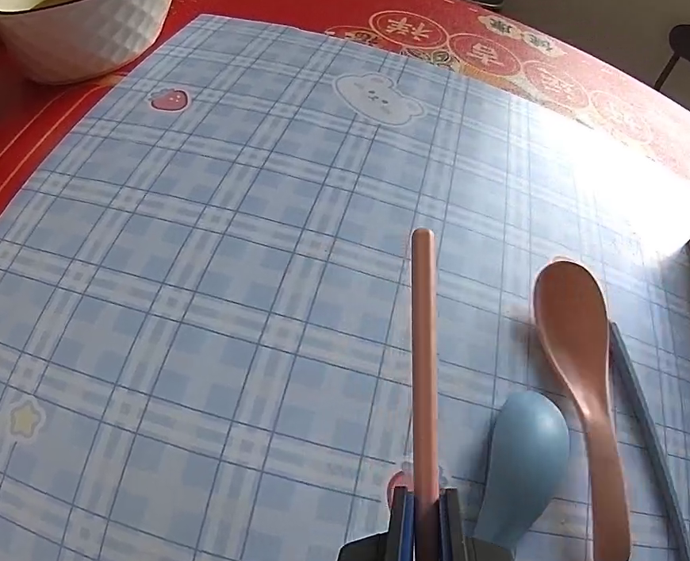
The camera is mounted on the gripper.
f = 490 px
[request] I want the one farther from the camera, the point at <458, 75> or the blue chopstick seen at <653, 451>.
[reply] The point at <458, 75>.
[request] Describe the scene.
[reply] A blue and white plaid mat with cartoon stickers or prints lies on a red table decorated with gold patterns. A gripper at the bottom holds a pink stick, with a blue spoon, a pink spoon and a bluish stick to its right. Part of a white bowl shows in the upper left corner.
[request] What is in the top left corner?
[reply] A white bowl
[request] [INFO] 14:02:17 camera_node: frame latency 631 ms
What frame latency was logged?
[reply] 631 ms
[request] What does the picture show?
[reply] A gripper holds a pink stick over a plaid mat, with spoons lying nearby.
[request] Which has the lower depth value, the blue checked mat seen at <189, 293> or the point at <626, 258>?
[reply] The blue checked mat seen at <189, 293>.
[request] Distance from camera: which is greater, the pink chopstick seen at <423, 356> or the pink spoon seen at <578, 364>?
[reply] The pink spoon.
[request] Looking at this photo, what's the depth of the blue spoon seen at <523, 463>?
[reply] 16.7 centimetres.
